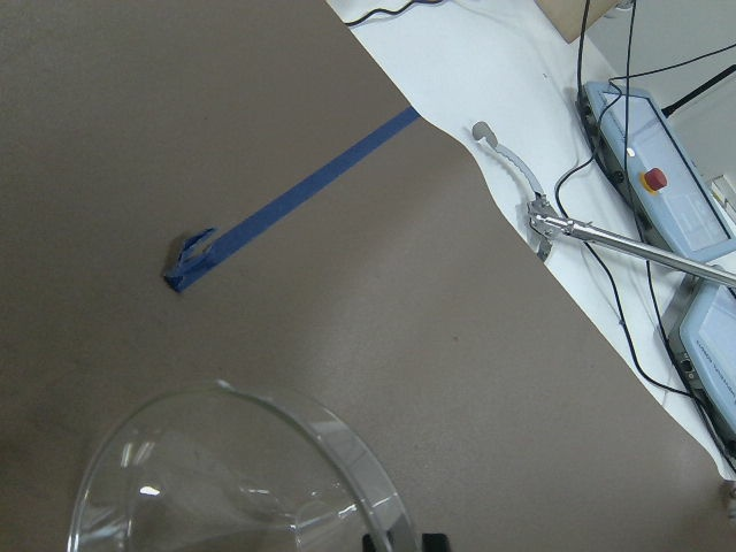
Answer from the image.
1. Which is closest to the camera between point (153, 442) and point (436, 403)?
Point (153, 442).
2. Tell me which of point (487, 406) and point (466, 169) sits nearer to the lens.
Point (487, 406).
3. In terms of distance to the camera, which is greater: point (424, 206) or point (360, 309)?
Point (424, 206).
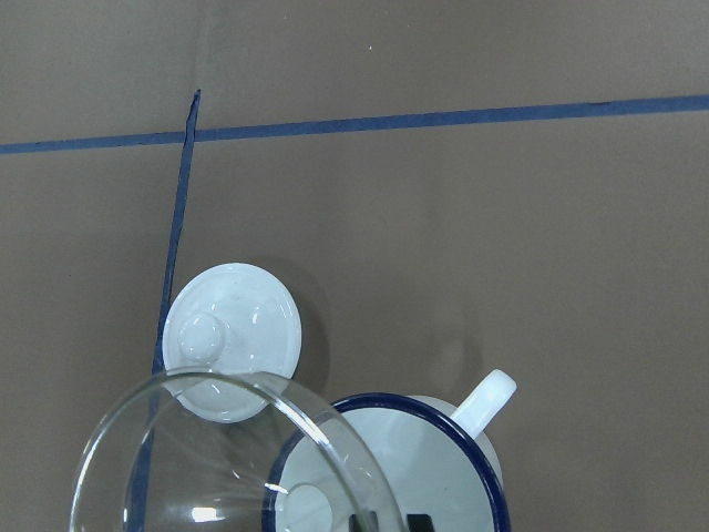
4. Which is closest to the camera between point (283, 313) and point (494, 407)?
Point (494, 407).
5. Tell me which of point (301, 484) and point (623, 437) sits nearer to the lens.
Point (301, 484).
6. In terms of distance to the camera, which is greater: point (281, 469) or point (13, 225)?
Point (13, 225).
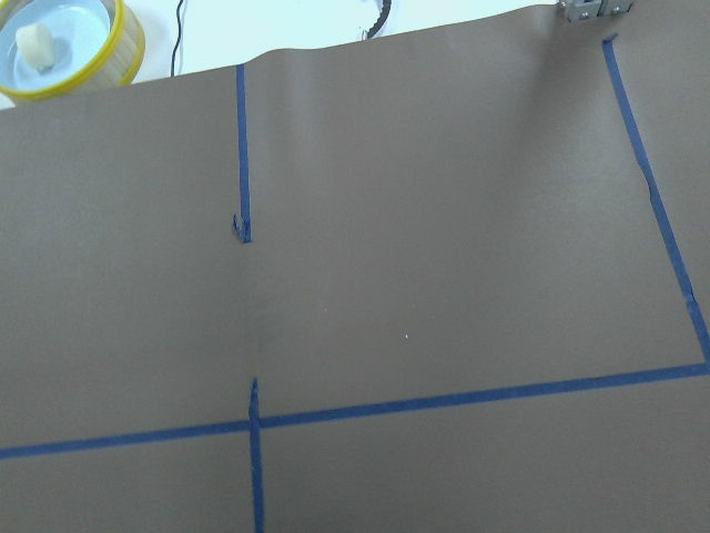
7. Which is closest to the camera between point (343, 240) and point (303, 41)?
Point (343, 240).
